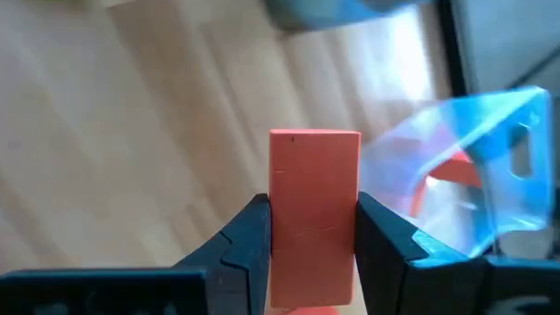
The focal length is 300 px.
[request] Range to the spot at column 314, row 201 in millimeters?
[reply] ~97 mm
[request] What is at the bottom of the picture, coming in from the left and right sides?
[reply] Those are the black jaws of my gripper.
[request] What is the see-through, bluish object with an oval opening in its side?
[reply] A translucent plastic container
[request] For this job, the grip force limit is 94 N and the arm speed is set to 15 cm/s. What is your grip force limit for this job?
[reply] 94 N
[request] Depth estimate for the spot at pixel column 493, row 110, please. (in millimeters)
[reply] ~231 mm
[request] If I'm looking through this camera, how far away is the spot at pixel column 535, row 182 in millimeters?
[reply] ~287 mm
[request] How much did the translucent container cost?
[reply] I can't tell its price from the photo.
